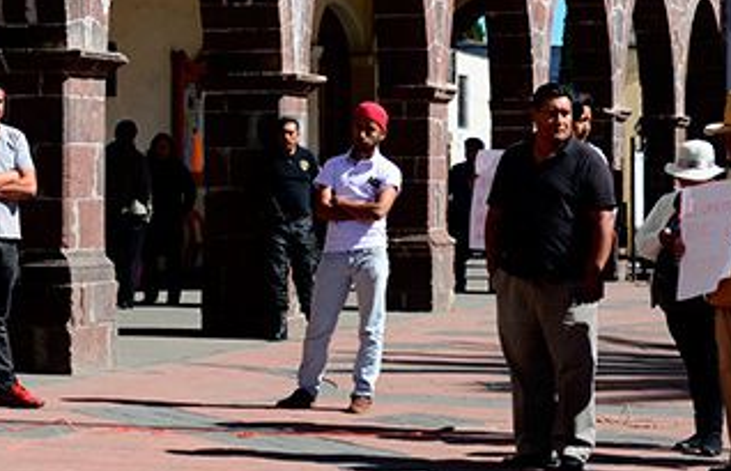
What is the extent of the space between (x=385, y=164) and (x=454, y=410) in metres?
1.43

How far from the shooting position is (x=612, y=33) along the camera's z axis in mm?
30012

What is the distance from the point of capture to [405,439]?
12294 millimetres

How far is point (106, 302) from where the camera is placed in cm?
1573

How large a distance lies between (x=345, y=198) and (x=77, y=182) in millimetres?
2735

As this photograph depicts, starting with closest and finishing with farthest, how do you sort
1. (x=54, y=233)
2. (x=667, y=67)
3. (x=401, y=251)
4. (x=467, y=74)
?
(x=54, y=233)
(x=401, y=251)
(x=667, y=67)
(x=467, y=74)

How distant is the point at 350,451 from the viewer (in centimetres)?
1167

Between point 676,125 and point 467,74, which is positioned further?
point 467,74

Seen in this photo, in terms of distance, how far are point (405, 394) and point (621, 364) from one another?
3397 millimetres

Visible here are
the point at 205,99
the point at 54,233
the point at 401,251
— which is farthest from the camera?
the point at 401,251

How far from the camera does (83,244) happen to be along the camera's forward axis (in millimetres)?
15721

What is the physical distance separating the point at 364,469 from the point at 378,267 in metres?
2.62

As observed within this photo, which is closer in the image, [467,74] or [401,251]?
[401,251]

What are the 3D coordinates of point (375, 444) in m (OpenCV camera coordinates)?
(0.05, 0.99, 12.02)

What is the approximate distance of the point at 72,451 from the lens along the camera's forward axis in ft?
37.3

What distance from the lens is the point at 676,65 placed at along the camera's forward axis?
111 feet

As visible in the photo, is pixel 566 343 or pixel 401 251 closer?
pixel 566 343

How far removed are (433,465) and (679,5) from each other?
2373 centimetres

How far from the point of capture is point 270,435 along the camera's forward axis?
1227 cm

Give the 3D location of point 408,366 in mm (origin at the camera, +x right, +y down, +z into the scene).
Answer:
(280, 864, 16810)

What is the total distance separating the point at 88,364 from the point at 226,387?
1060 millimetres

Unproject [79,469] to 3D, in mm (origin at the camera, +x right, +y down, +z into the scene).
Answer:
(-1201, 985, 10654)

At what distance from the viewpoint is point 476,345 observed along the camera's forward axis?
18882mm
